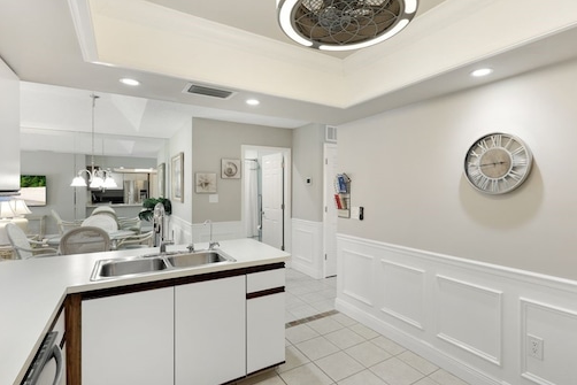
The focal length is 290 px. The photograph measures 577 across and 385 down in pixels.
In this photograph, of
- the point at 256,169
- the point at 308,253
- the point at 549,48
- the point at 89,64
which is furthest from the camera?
the point at 256,169

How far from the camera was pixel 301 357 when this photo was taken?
2.49 m

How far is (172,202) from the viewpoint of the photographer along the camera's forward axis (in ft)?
20.2

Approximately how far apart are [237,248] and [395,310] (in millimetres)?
1633

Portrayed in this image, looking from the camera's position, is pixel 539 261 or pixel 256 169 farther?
pixel 256 169

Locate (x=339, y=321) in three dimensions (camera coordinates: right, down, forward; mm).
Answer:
(585, 1425, 3162)

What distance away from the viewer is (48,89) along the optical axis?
3611mm

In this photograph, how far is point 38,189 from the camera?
8.22 metres

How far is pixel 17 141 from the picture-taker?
203 centimetres

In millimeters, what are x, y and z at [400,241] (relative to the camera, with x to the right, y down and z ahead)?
(1088, 473, 2678)

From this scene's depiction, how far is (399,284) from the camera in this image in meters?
2.69

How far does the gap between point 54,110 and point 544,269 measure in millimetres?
6103

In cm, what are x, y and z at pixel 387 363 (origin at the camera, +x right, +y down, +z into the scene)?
(85, 144, 237)

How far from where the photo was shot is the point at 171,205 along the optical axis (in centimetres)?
623

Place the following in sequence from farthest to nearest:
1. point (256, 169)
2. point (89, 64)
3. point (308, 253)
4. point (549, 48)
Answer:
1. point (256, 169)
2. point (308, 253)
3. point (89, 64)
4. point (549, 48)

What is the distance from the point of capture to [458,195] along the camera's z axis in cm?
218

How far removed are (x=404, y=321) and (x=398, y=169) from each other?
1432mm

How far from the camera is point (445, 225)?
7.49ft

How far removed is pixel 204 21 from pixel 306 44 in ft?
3.46

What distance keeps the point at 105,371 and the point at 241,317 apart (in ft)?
2.67

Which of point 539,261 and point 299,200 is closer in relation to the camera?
point 539,261

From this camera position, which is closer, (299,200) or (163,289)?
(163,289)

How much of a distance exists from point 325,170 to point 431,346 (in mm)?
2750
